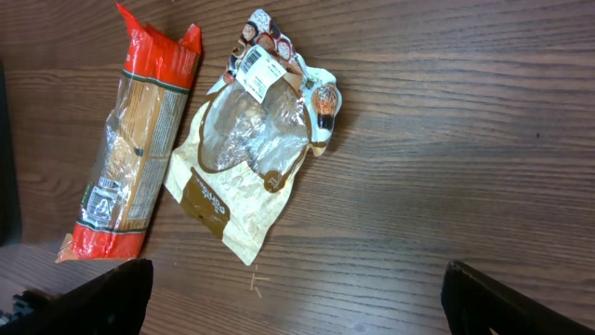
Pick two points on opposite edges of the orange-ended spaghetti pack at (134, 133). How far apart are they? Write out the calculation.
True size: about 26.6 cm
Edges: (105, 257), (158, 31)
Apparent size = sqrt((158 - 105)^2 + (257 - 31)^2) = 232 px
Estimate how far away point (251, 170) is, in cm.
29.5
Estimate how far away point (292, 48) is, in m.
0.271
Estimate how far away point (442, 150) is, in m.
0.253
